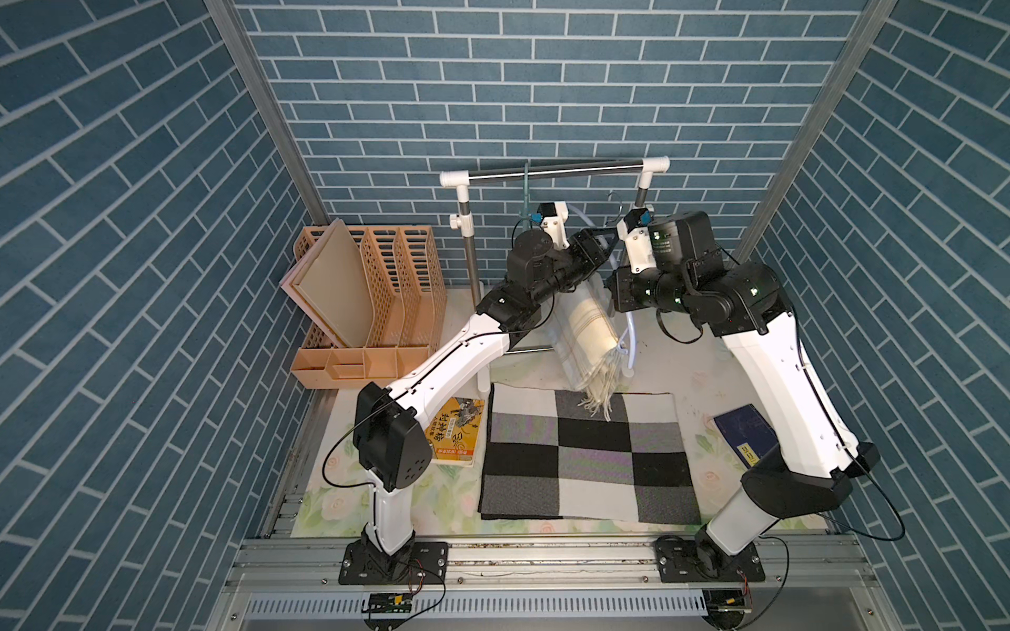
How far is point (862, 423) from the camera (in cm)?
76.4
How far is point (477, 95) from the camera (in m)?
0.836
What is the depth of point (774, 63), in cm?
79.3
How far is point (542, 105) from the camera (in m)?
0.849
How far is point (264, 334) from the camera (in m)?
0.841
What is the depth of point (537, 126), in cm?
88.4
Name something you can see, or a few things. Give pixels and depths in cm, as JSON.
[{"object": "beige folder board", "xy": [331, 277], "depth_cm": 94.9}]
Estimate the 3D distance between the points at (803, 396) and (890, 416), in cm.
46.9
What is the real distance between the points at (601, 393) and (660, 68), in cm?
68.5
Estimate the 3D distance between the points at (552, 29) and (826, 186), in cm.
67.9
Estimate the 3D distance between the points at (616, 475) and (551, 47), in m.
0.896
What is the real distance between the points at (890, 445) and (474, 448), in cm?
79.9
